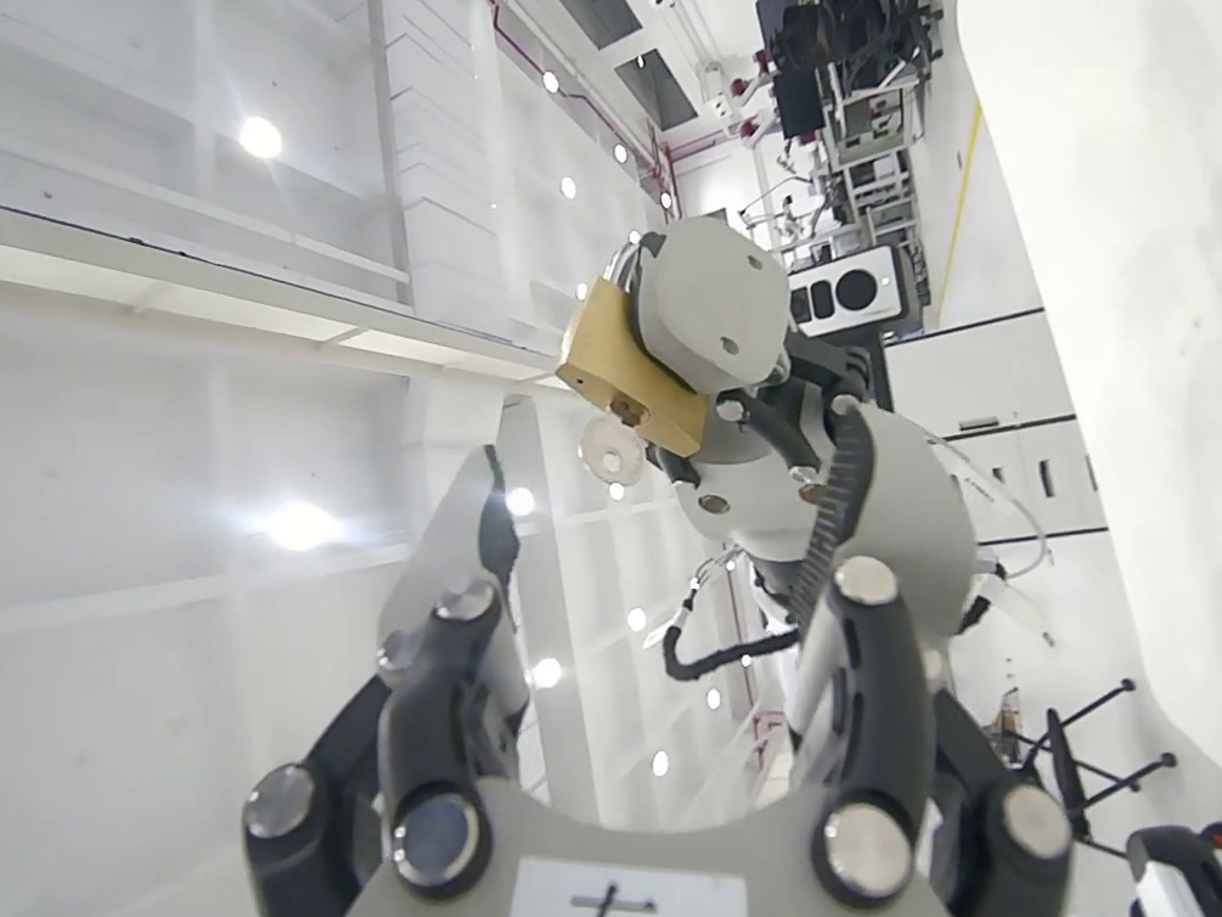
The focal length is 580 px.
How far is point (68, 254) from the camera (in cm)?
201.2
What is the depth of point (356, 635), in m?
3.554
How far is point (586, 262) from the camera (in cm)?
646.5
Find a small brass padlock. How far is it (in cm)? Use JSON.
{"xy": [625, 370], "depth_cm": 21.2}
